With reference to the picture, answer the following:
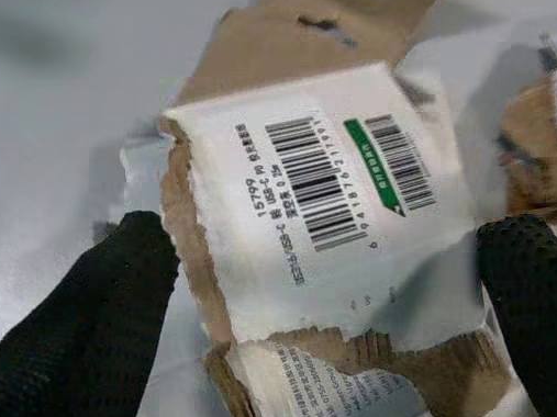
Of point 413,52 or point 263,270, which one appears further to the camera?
point 413,52

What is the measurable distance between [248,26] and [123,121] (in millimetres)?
49

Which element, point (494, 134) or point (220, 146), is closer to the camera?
point (220, 146)

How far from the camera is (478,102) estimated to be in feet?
0.495

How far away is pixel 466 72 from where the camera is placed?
15.3 cm

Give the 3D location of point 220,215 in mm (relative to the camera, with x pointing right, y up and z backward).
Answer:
(-11, -1, -89)

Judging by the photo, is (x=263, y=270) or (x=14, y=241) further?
(x=14, y=241)

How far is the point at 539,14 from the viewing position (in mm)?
163

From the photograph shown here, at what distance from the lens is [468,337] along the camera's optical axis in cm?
8.9

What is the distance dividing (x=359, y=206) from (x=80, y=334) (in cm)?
5.6

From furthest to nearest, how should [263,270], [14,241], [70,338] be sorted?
1. [14,241]
2. [263,270]
3. [70,338]

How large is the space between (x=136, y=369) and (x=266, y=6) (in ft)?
0.385

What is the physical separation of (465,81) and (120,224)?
0.125 m

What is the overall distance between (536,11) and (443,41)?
0.043 meters

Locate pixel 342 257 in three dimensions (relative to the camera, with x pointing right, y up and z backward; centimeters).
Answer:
(1.3, -1.0, -9.0)

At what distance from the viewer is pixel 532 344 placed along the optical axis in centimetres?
7.6

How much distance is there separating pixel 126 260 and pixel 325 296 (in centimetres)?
3.8

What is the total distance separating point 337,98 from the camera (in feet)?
0.346

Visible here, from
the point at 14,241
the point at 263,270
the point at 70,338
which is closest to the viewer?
the point at 70,338

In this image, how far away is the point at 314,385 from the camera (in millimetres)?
88

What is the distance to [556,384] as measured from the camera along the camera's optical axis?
7.0 centimetres

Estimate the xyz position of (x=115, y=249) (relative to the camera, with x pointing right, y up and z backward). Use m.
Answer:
(-0.029, -0.007, -0.080)

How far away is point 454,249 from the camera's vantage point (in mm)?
94
